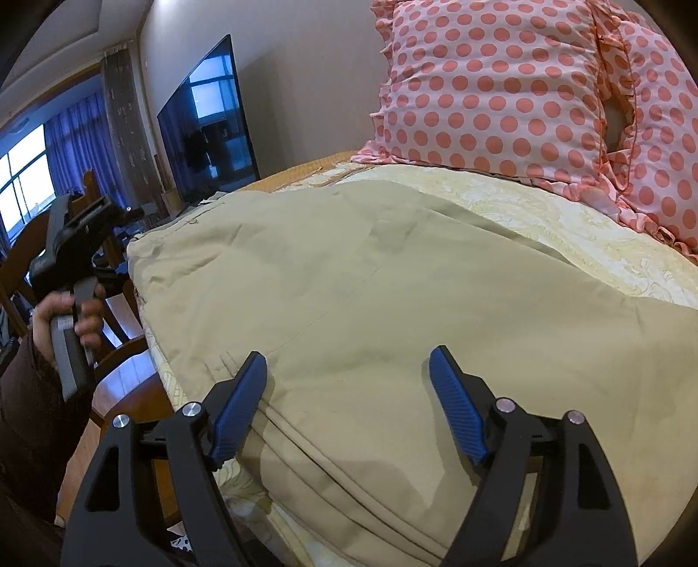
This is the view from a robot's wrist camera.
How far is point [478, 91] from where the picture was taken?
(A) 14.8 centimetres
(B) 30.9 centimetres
B
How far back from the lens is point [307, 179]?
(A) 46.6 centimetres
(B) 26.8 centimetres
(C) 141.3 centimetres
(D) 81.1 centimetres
A
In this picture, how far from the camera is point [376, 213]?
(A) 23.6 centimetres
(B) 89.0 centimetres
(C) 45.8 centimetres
A
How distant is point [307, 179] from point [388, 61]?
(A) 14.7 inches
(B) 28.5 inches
A
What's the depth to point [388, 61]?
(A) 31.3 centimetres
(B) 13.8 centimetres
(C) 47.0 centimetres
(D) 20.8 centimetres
C
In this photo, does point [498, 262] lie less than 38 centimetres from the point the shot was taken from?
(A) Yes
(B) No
A
